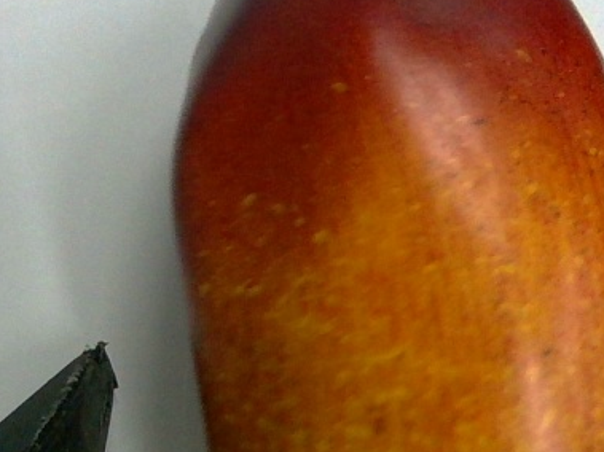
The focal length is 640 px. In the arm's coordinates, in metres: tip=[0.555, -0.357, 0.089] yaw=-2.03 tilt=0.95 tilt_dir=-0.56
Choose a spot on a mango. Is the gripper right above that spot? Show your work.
Mango: at (431, 271)
Where the gripper would land: (374, 362)
Offset right in the image ≈ -0.003 m
Offset up in the image ≈ 0.001 m
Image right, in the arm's axes = (cos(yaw), sin(yaw)) = (cos(-2.03), sin(-2.03)) = (-0.443, -0.896)
Image up, in the arm's axes = (-sin(yaw), cos(yaw)) = (0.896, -0.443)
Move = offset right * image right + offset up * image up = -0.003 * (-0.443, -0.896) + 0.001 * (0.896, -0.443) = (0.002, 0.002) m
Goal = tip + move = (0.555, -0.357) + (0.002, 0.002) = (0.557, -0.355) m
Length of the move = sqrt(0.002^2 + 0.002^2) = 0.003 m
Lined up (within 0.02 m)? 0.003 < 0.02, so yes
